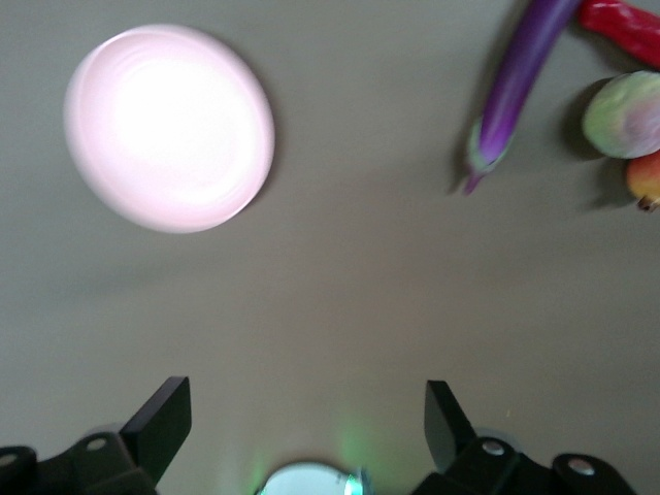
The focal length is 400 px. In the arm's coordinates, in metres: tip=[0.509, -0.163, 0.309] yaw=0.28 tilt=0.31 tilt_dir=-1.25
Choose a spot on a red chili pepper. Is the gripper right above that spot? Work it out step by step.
Red chili pepper: at (631, 26)
Spot straight below the gripper: (319, 198)
Offset right in the picture ≈ 0.293 m
Offset up in the picture ≈ 0.165 m
Picture right, in the arm's axes = (cos(yaw), sin(yaw)) = (cos(0.28), sin(0.28)) = (0.961, 0.276)
Picture up, in the arm's axes = (-sin(yaw), cos(yaw)) = (-0.276, 0.961)
Move = offset right * picture right + offset up * picture up = 0.293 * (0.961, 0.276) + 0.165 * (-0.276, 0.961) = (0.236, 0.239) m
New position = tip + move = (0.509, -0.163) + (0.236, 0.239) = (0.745, 0.076) m
Distance to move = sqrt(0.236^2 + 0.239^2) = 0.336 m
Lined up (within 0.02 m)? 0.336 >= 0.02, so no
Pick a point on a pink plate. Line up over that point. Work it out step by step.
Pink plate: at (168, 118)
Spot straight below the gripper: (319, 198)
Offset right in the picture ≈ -0.153 m
Offset up in the picture ≈ 0.092 m
Picture right, in the arm's axes = (cos(yaw), sin(yaw)) = (cos(0.28), sin(0.28)) = (0.961, 0.276)
Picture up, in the arm's axes = (-sin(yaw), cos(yaw)) = (-0.276, 0.961)
Move = offset right * picture right + offset up * picture up = -0.153 * (0.961, 0.276) + 0.092 * (-0.276, 0.961) = (-0.172, 0.046) m
New position = tip + move = (0.509, -0.163) + (-0.172, 0.046) = (0.337, -0.117) m
Distance to move = sqrt((-0.172)^2 + 0.046^2) = 0.178 m
Already lined up (within 0.02 m)? 0.178 >= 0.02, so no
